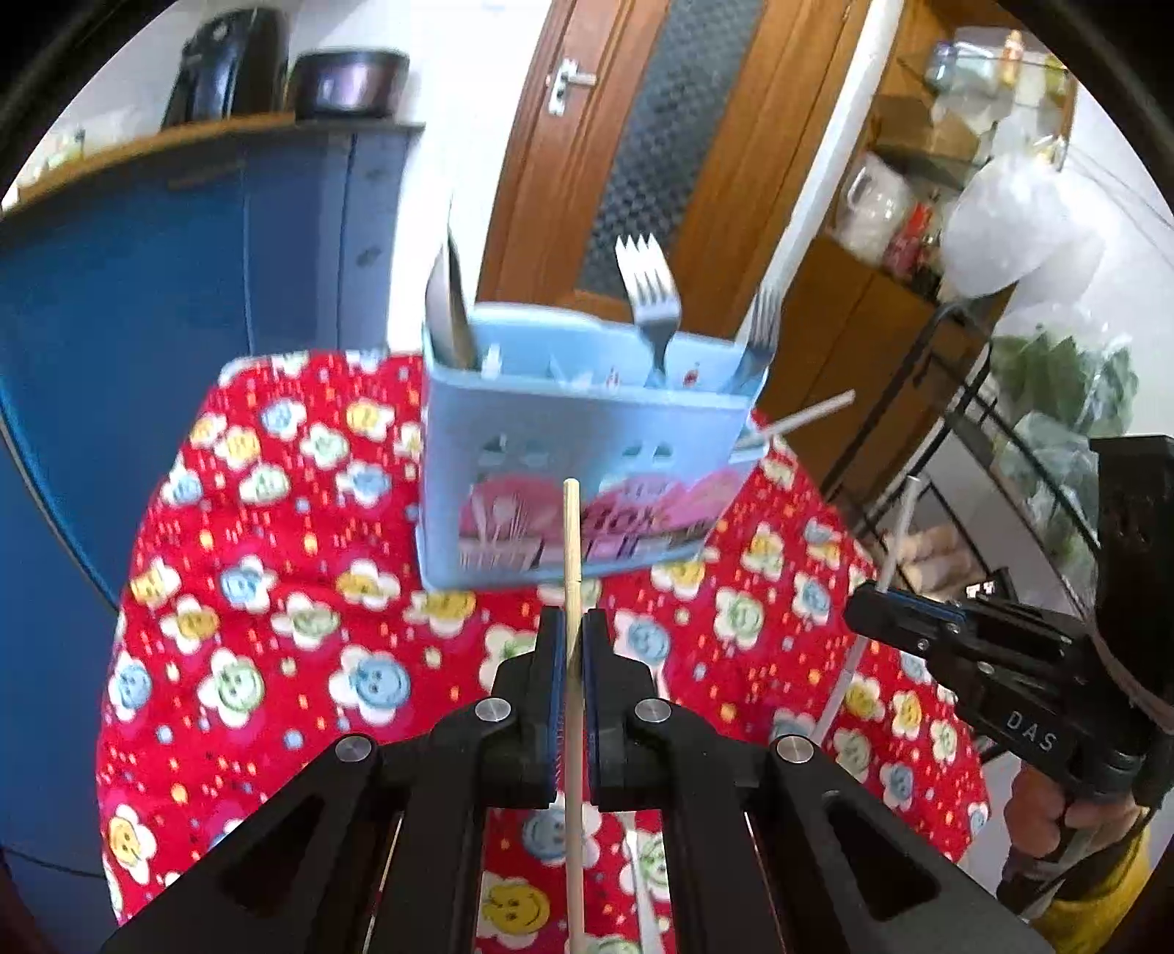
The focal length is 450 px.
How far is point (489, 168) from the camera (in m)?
1.022
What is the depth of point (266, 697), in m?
0.162
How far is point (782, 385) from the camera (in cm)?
116.1
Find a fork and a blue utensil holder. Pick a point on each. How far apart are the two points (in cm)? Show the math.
Fork: at (642, 263), depth ≈ 22.1 cm
Blue utensil holder: at (654, 461), depth ≈ 20.8 cm
Difference in the image plane ≈ 11.2 cm
Depth difference = 22.1 - 20.8 = 1.3 cm
Total distance = √(difference in the image plane² + depth difference²) = √(11.2² + 1.3²) = 11.3 cm
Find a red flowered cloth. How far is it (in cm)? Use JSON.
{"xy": [279, 624], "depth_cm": 19.4}
